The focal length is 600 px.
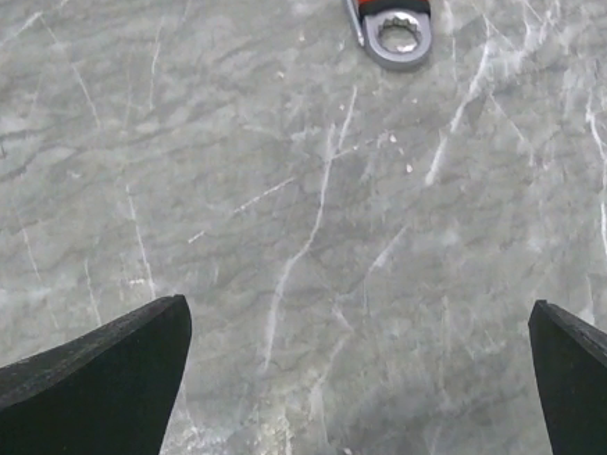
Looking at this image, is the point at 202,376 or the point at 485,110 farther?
the point at 485,110

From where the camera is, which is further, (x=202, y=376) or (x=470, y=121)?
(x=470, y=121)

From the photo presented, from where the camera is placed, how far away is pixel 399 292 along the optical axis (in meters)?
0.242

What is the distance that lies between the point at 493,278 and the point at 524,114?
82mm

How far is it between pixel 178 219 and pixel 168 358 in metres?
0.124

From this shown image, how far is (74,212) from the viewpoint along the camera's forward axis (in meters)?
0.262

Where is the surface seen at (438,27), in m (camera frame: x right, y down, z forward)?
(0.066, -0.098, 0.288)

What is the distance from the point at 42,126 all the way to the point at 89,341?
0.190m

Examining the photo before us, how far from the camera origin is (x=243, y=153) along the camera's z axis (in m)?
0.268

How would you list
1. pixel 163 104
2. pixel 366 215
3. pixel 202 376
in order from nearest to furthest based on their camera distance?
1. pixel 202 376
2. pixel 366 215
3. pixel 163 104

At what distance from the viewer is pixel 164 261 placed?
0.827 feet

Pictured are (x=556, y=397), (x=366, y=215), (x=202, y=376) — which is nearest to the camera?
(x=556, y=397)

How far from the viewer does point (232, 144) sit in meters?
0.270

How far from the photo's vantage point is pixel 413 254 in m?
0.247

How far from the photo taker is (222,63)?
285 mm

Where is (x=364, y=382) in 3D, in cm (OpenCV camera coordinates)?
(2.4, 6.0, 23.0)

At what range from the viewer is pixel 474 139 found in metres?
0.265

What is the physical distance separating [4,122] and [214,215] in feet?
0.337

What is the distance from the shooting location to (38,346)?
0.243 metres

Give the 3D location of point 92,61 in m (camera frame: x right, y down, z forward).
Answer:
(-0.095, -0.075, 0.289)

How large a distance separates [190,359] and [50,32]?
6.66 inches

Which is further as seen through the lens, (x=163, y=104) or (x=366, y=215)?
(x=163, y=104)

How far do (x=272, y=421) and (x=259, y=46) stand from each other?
16.9 centimetres
